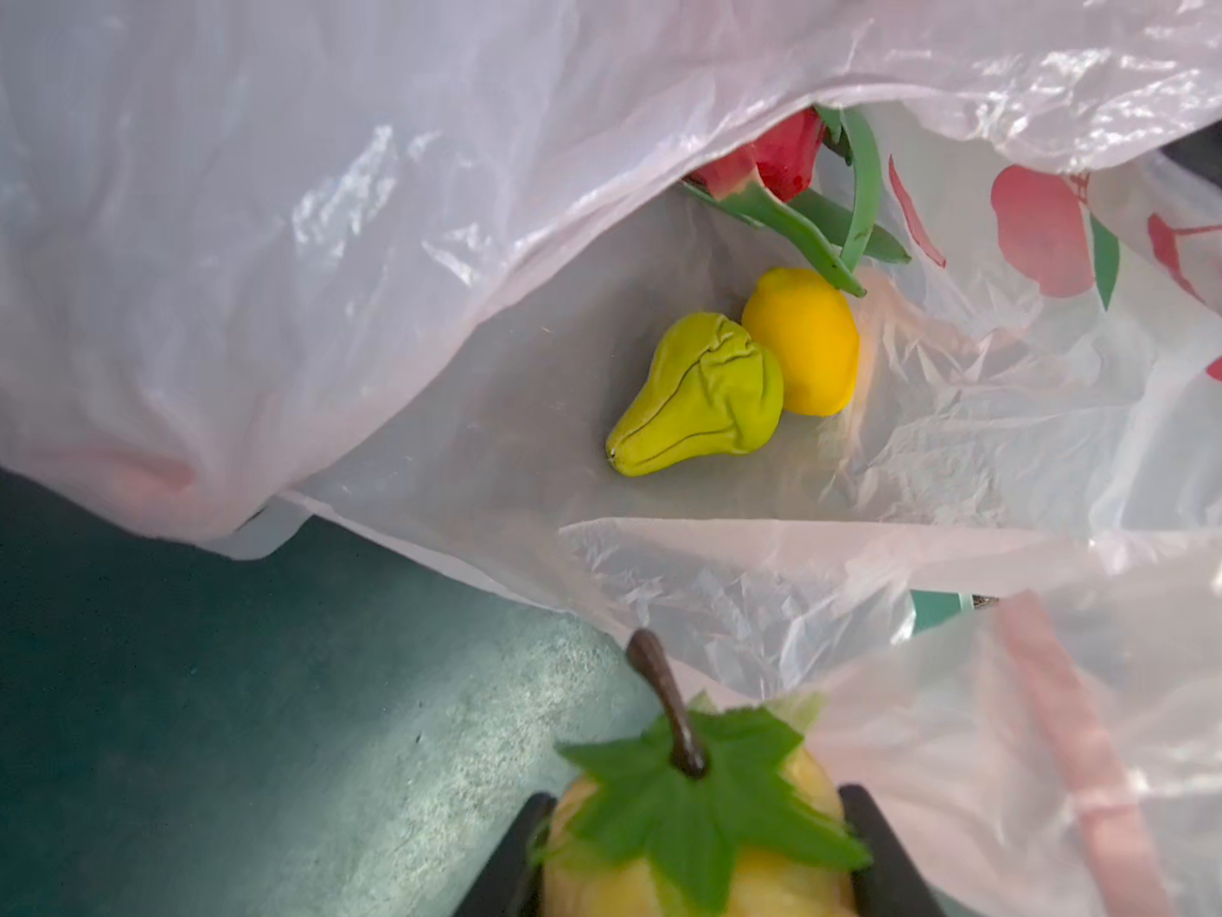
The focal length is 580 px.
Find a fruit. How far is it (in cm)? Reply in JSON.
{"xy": [796, 315], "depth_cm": 30.6}
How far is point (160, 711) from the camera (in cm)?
16.5
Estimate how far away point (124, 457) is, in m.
0.096
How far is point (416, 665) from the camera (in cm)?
21.1
